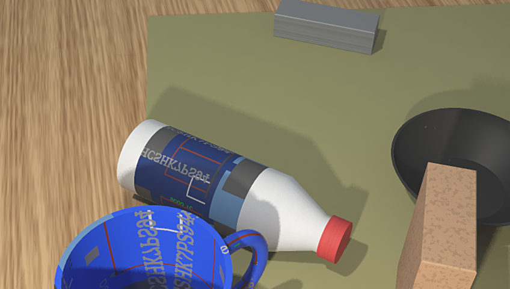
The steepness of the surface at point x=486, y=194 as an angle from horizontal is 0°.
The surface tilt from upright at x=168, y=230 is 3°.
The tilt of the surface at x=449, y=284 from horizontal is 90°.
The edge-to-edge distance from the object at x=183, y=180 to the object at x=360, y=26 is 8 in.
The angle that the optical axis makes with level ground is 45°.
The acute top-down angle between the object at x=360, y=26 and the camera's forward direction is 75°.
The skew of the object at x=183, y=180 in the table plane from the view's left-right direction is 29°.
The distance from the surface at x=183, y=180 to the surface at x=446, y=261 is 7 in.
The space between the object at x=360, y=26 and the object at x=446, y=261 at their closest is 10 in.
